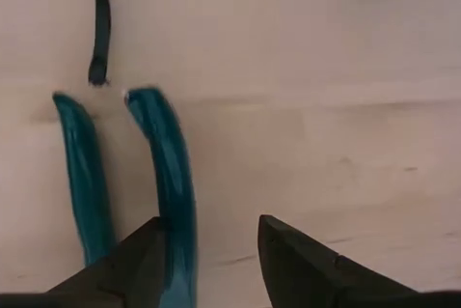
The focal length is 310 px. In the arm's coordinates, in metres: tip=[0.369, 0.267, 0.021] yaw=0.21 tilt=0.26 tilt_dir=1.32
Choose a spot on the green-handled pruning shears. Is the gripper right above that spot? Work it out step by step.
Green-handled pruning shears: pixel (167, 183)
Where the gripper would land: (201, 209)
Gap right in the picture ≈ -0.016 m
Gap up in the picture ≈ 0.016 m
Picture right, in the arm's axes = (cos(yaw), sin(yaw)) = (cos(0.21), sin(0.21)) = (0.978, 0.208)
Picture up, in the arm's axes = (-sin(yaw), cos(yaw)) = (-0.208, 0.978)
Move = gap right * picture right + gap up * picture up = -0.016 * (0.978, 0.208) + 0.016 * (-0.208, 0.978) = (-0.019, 0.012) m
New position = tip + move = (0.369, 0.267) + (-0.019, 0.012) = (0.350, 0.279) m
Length of the move = sqrt((-0.019)^2 + 0.012^2) = 0.022 m
Lined up (within 0.02 m)? 0.022 >= 0.02, so no
